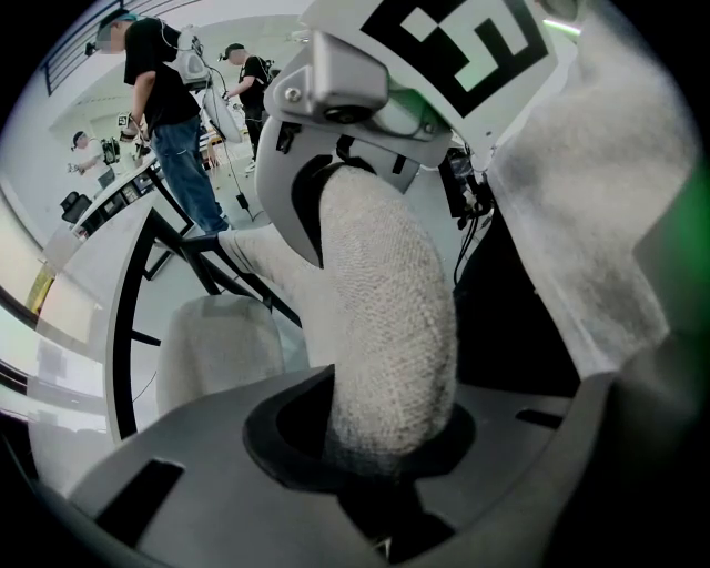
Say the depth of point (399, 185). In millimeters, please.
approx. 93 mm
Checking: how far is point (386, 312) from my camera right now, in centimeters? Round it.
approx. 7 cm
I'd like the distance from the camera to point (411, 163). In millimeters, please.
approx. 81 mm
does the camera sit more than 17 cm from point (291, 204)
nope
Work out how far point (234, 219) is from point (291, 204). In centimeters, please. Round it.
approx. 171 cm
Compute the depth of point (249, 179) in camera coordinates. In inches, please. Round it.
approx. 68 in
